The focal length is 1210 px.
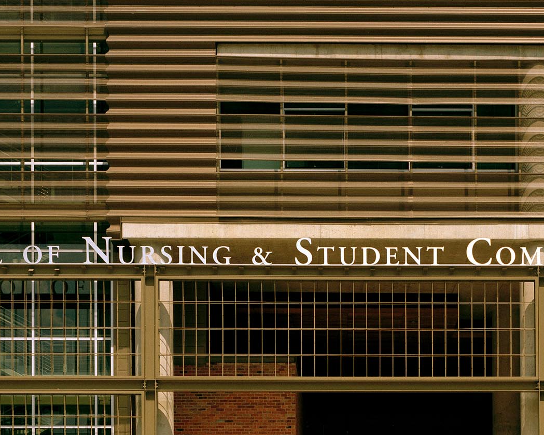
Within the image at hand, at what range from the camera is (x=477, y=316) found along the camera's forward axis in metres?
29.8

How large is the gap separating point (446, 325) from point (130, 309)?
7717mm

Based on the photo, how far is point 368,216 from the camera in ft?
95.2

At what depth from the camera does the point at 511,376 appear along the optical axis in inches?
1105

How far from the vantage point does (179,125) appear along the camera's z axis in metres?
29.6

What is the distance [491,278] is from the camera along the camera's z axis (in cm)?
2770

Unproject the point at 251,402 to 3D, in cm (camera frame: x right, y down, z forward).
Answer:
(-50, 445, 2904)

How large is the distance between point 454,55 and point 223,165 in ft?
20.4

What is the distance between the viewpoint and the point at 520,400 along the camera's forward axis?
2808 cm

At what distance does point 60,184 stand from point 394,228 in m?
8.16

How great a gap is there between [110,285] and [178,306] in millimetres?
1757

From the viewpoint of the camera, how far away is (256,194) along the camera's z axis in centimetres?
2937

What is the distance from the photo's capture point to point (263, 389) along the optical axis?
91.6 ft

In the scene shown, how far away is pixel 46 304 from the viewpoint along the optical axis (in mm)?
29415

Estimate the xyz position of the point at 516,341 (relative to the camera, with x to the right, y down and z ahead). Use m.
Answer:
(5.80, 2.94, 28.25)

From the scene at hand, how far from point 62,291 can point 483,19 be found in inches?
476

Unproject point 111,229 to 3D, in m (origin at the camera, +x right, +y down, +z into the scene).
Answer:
(-3.84, 0.31, 29.61)

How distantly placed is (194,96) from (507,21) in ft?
25.6
